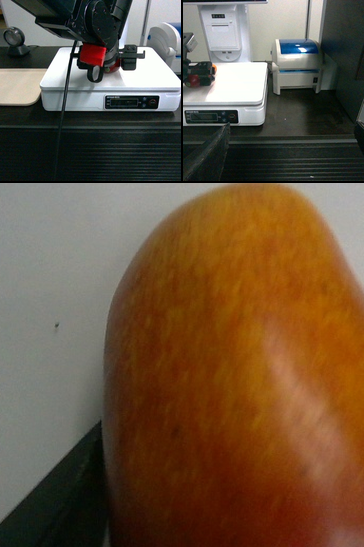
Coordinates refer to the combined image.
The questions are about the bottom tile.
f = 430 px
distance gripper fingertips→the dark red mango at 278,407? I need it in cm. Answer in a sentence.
The dark red mango at 278,407 sits 4.3 cm from the gripper's fingertips.
